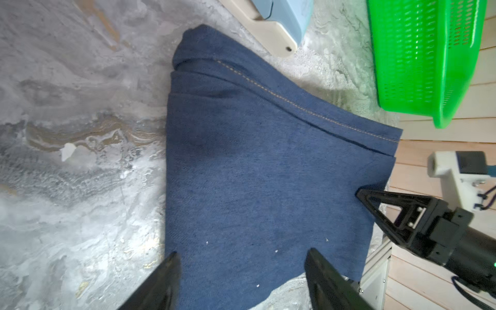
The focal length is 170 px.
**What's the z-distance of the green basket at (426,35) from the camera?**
24.4 centimeters.

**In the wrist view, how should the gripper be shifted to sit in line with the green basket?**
25.7 centimeters right and 12.3 centimeters up.

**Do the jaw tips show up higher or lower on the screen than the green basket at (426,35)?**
Lower.

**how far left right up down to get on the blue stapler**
2.9 centimeters right and 12.0 centimeters up.

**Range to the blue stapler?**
15.5 centimeters.

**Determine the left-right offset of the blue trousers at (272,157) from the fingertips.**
3.0 centimeters right.

